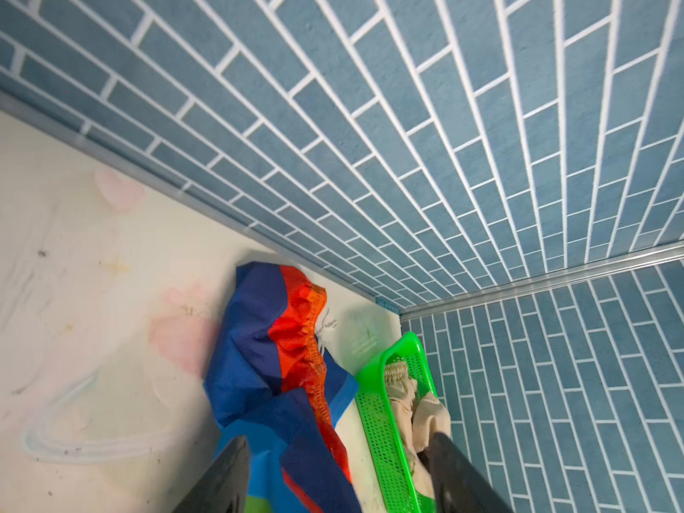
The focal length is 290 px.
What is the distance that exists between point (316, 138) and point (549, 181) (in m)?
0.38

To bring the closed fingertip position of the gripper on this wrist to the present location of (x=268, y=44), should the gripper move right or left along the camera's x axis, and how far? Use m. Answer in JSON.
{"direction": "left", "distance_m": 0.064}

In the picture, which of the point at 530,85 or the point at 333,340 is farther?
the point at 333,340

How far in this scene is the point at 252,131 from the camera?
13.80 inches

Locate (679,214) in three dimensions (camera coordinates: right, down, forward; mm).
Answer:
(652, -74, 570)

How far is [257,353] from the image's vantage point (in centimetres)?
39.1

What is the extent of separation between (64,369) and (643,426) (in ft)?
3.33

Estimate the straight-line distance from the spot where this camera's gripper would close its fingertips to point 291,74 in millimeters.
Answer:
306

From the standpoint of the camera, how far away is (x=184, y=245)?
410mm

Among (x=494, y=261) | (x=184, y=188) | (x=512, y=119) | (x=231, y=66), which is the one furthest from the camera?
(x=494, y=261)

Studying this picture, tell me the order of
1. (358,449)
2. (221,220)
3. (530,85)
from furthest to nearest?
(358,449) → (221,220) → (530,85)

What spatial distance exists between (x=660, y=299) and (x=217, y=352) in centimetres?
94.2

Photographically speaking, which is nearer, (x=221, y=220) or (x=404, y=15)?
(x=404, y=15)

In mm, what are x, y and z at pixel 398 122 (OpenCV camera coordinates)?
(67, -147, 354)

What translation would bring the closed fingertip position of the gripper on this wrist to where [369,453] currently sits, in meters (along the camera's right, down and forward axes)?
(0.063, 0.361, 0.534)

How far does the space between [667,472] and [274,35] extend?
0.99 m

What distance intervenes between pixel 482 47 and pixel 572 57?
0.10 m

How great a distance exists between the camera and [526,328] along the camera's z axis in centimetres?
78.2

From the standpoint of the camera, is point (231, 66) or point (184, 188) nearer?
point (231, 66)

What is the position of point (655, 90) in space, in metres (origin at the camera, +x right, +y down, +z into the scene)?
(0.353, -0.174, 0.342)

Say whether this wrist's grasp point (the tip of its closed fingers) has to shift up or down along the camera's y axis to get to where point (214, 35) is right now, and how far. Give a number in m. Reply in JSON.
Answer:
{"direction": "up", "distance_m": 0.234}

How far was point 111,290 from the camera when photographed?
12.64 inches

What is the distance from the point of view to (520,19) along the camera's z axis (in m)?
0.27

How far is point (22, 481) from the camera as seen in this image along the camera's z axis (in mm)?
228

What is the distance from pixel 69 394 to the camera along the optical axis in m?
0.27

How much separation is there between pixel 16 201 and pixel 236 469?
37.1 centimetres

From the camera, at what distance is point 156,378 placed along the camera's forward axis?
33.0 centimetres
